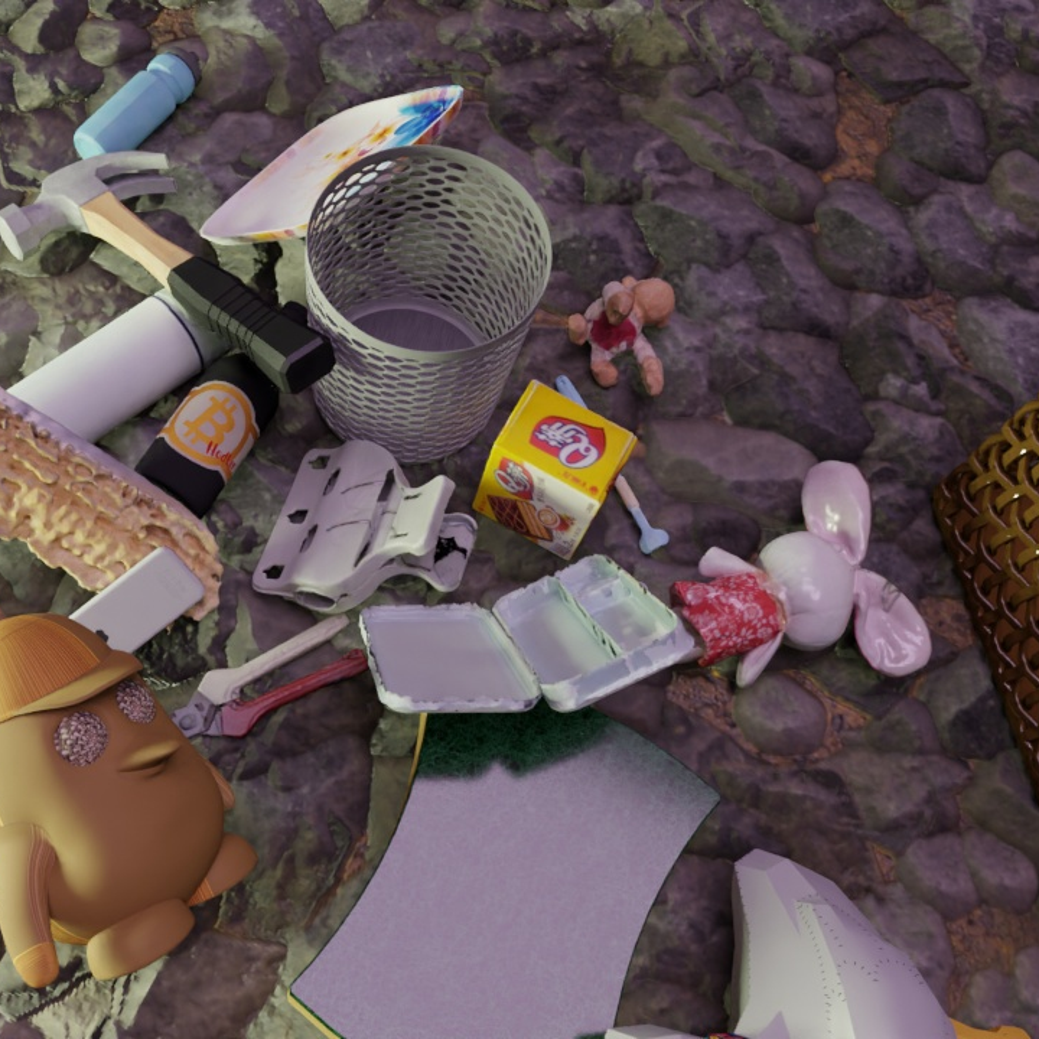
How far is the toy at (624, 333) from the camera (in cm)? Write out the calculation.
Edges: (650, 277), (650, 395)
True span ≈ 9.0 cm
Span in the image = 395 - 277 = 118 px
Focal length ≈ 1320 px
Distance from the camera = focal length · true span / span in the image = 1320 · 9.0 / 118 = 100.7 cm
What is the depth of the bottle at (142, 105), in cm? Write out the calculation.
Edges: (81, 158), (186, 61)
True span ≈ 11.6 cm
Span in the image = √((186 - 81)² + (158 - 61)²) = 143 px
Distance from the camera = focal length · true span / span in the image = 1320 · 11.6 / 143 = 107.1 cm
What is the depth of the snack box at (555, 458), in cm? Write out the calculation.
Edges: (586, 408), (517, 533)
True span ≈ 10.0 cm
Span in the image = √((586 - 517)² + (533 - 408)²) = 143 px
Distance from the camera = focal length · true span / span in the image = 1320 · 10.0 / 143 = 92.3 cm
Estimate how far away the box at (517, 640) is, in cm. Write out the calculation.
Edges: (376, 693), (681, 621)
True span ≈ 19.7 cm
Span in the image = √((681 - 376)² + (693 - 621)²) = 313 px
Distance from the camera = focal length · true span / span in the image = 1320 · 19.7 / 313 = 83.1 cm
